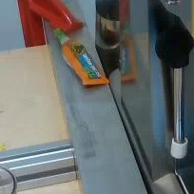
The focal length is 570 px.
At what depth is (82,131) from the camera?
53.4 cm

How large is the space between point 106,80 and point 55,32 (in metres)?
0.122

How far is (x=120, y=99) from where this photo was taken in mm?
569

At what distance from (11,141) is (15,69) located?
143mm

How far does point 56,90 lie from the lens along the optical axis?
682 millimetres

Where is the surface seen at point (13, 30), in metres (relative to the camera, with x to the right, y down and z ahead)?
(-0.187, -0.150, 1.328)

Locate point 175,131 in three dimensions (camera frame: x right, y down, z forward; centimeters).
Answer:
(6.0, 2.7, 44.1)

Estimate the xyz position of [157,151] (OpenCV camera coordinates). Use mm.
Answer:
(48, 44, 457)

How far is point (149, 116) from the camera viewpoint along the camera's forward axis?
450 millimetres

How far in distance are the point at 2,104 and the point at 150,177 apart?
0.840 feet

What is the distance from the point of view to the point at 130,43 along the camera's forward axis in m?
0.499

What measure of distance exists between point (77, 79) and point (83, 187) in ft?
0.531

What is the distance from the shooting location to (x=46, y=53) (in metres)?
0.753

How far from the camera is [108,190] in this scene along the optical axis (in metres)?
0.466

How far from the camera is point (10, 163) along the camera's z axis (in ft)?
1.778

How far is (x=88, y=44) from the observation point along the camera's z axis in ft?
2.165

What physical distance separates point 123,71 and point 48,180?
126 millimetres
